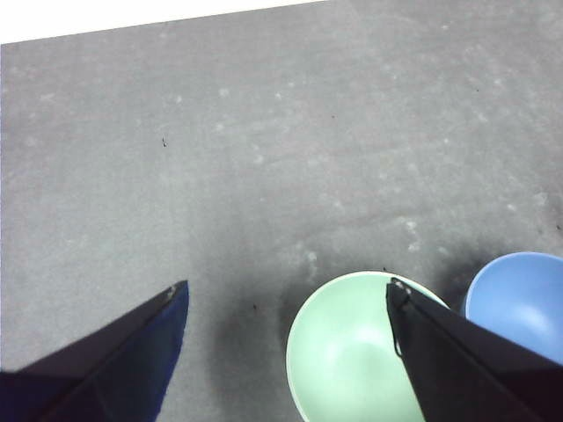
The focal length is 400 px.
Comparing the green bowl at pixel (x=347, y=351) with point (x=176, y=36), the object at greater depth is point (x=176, y=36).
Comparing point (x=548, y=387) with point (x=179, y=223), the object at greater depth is point (x=179, y=223).
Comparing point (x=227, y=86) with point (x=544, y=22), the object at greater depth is point (x=544, y=22).
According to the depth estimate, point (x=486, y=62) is 653 mm from the camera.
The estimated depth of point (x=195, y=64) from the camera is 646 mm.
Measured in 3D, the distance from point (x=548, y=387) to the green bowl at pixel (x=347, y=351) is 339 mm.
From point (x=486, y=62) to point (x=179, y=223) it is 548 mm.
